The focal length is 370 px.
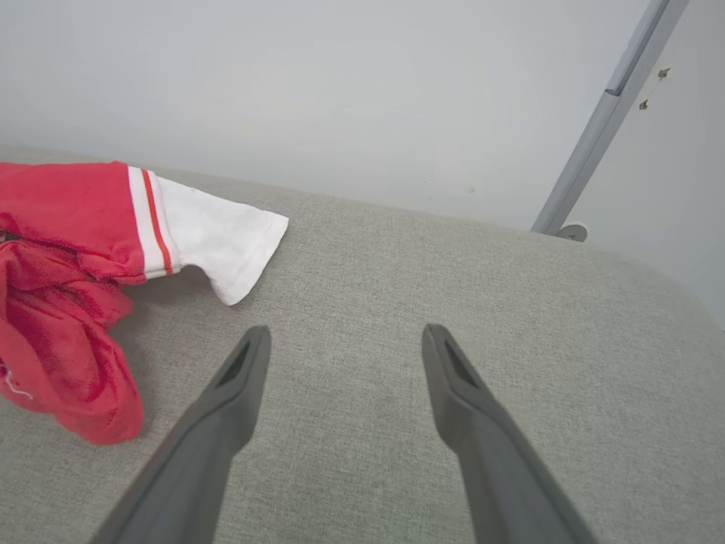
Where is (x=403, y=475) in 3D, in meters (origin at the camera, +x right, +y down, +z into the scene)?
(0.021, 0.106, 0.196)

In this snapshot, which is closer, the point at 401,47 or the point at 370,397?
the point at 370,397

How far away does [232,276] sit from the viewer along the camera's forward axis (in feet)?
0.797

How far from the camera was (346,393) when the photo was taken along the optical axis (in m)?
0.221

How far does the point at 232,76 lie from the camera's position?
459 millimetres

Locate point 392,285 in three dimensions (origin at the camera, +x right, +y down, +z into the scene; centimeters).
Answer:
(2.2, 1.1, 29.0)

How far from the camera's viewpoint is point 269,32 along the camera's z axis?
422 mm

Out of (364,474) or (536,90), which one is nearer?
(364,474)

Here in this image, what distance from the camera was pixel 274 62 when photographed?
1.457ft

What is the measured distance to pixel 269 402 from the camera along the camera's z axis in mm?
211

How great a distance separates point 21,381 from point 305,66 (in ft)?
1.400

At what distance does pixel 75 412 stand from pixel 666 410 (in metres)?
0.345

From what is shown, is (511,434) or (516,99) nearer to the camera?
(511,434)

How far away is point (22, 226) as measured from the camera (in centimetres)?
18.4

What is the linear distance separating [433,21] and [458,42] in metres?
0.036

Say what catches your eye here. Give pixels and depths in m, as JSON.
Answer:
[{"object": "garment", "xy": [42, 256], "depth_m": 0.178}, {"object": "grey metal pole", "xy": [609, 114], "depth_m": 0.491}]

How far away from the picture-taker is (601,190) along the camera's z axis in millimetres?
568
